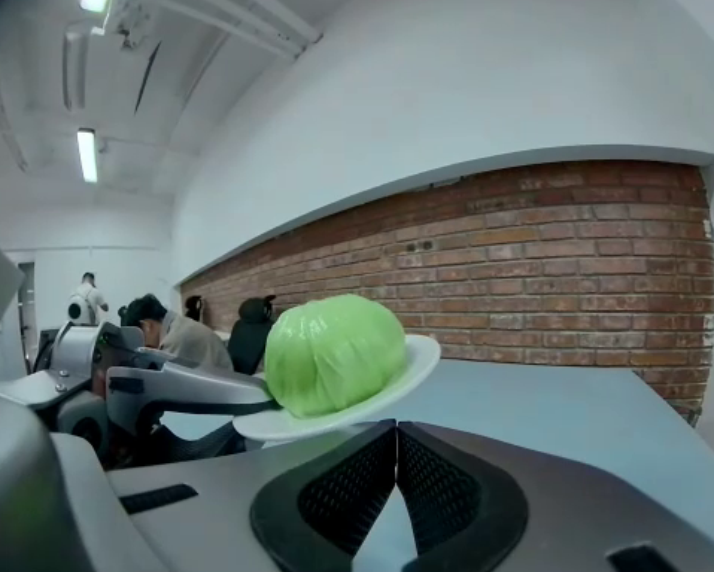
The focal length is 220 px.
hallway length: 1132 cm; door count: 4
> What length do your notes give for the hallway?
1132 cm
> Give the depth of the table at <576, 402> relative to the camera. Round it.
30 centimetres
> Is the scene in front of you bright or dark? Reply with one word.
Bright
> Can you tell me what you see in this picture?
A robot gripper holds a white plate with a shiny green cabbage-like object on it, in a room with a brick wall, a pale table and people in the background.
